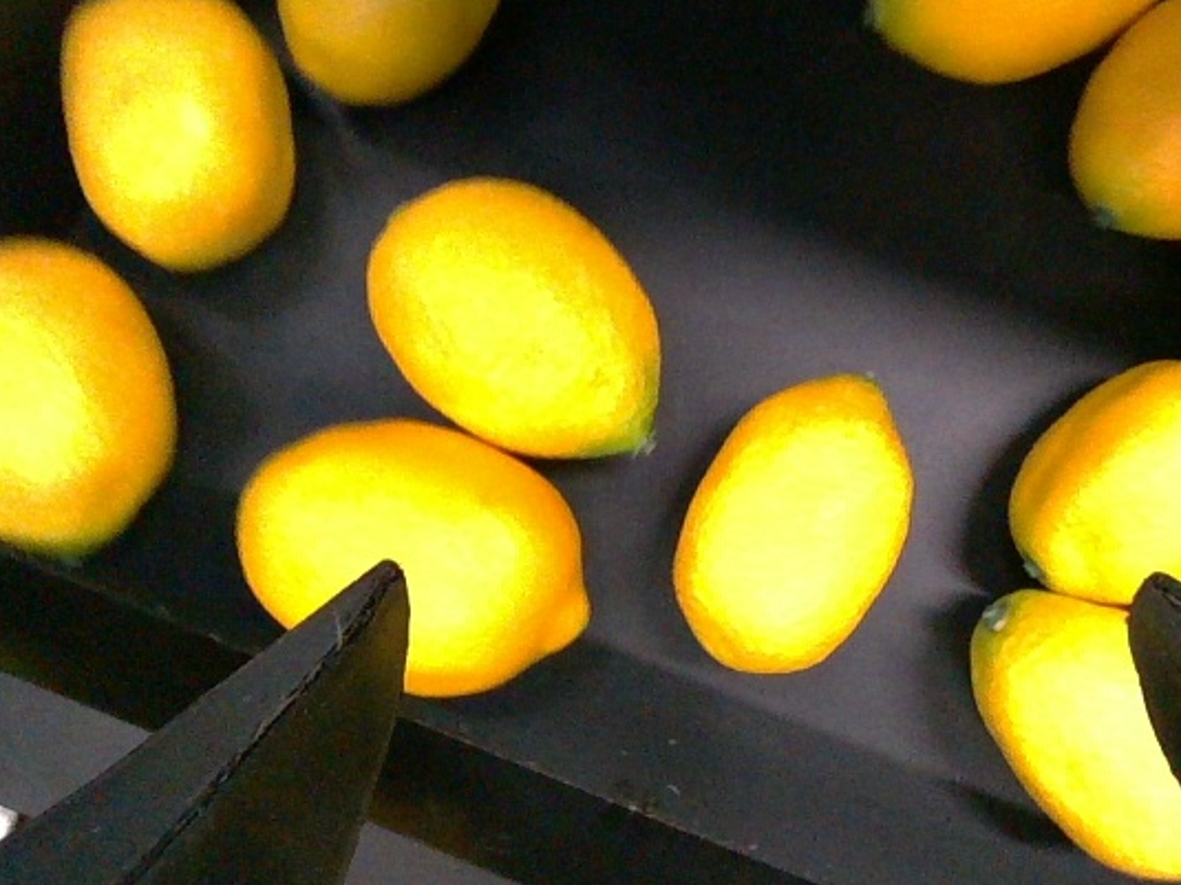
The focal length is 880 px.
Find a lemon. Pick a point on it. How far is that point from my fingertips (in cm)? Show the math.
Where the fingertips would meet: pixel (764, 599), depth ≈ 10.0 cm
Lemon: pixel (793, 517), depth ≈ 20.9 cm
Ahead = object depth − fingertip depth = 20.9 − 10.0 = 10.9 cm
Right of the fingertips ≈ 1.5 cm
Down from the fingertips ≈ 0.5 cm
Distance = √(ahead² + right² + down²) = √(10.9² + 1.5² + 0.5²) = 11.0 cm
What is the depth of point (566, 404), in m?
0.21
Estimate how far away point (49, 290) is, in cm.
21.9
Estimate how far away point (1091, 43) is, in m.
0.24
